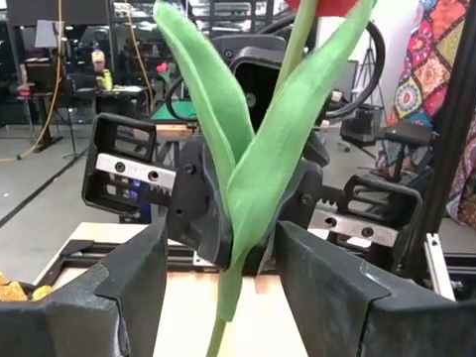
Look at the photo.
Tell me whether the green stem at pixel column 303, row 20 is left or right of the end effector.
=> right
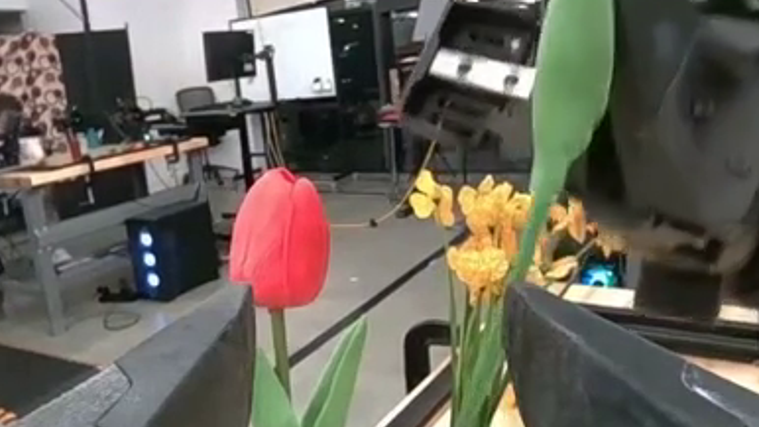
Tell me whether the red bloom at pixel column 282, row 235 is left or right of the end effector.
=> left
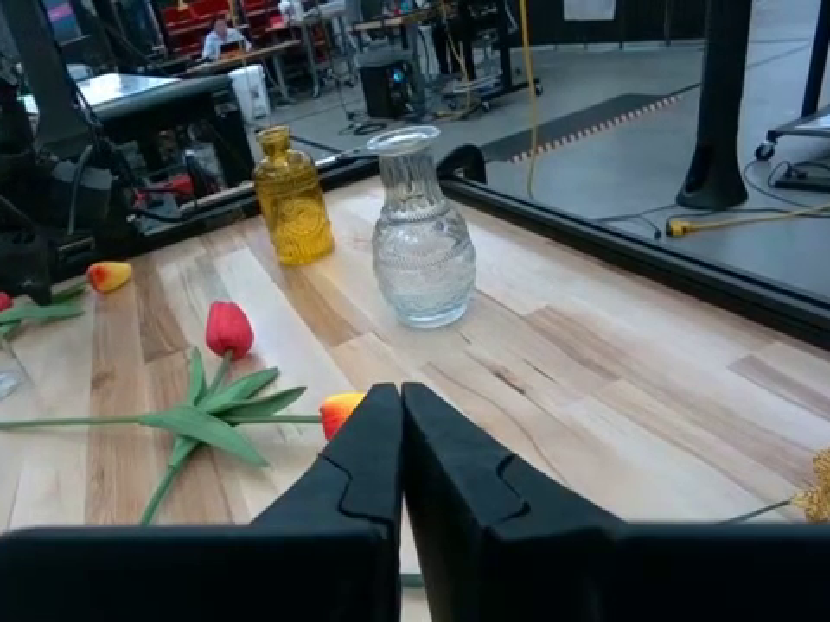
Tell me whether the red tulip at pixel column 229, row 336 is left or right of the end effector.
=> left
